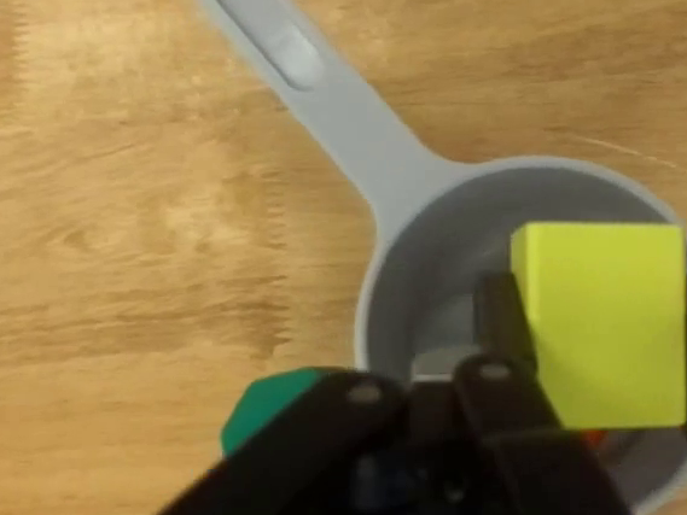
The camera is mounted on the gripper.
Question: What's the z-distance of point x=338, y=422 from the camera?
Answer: 11.4 cm

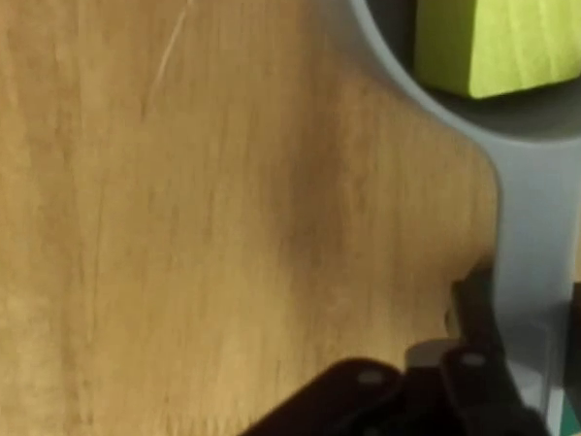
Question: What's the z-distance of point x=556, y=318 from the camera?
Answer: 15.0 cm

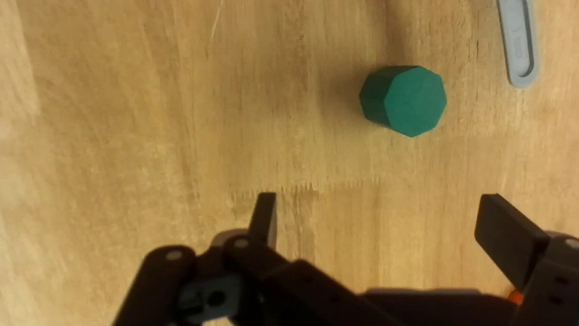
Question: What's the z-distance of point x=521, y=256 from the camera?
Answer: 12.5 cm

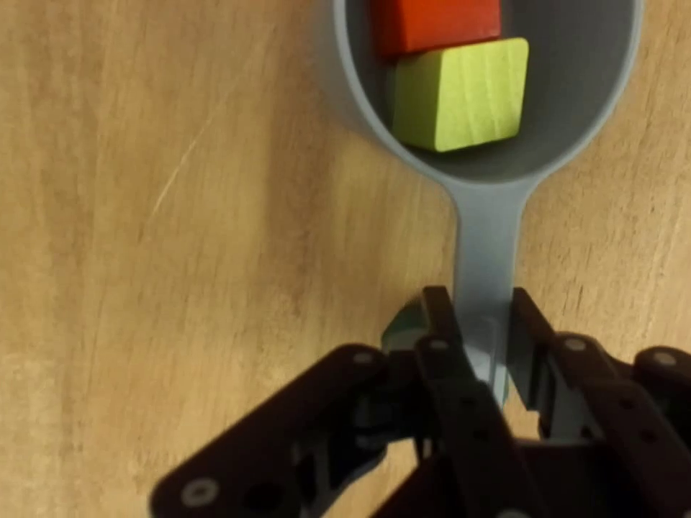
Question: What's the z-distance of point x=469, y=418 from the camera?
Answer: 9.2 cm

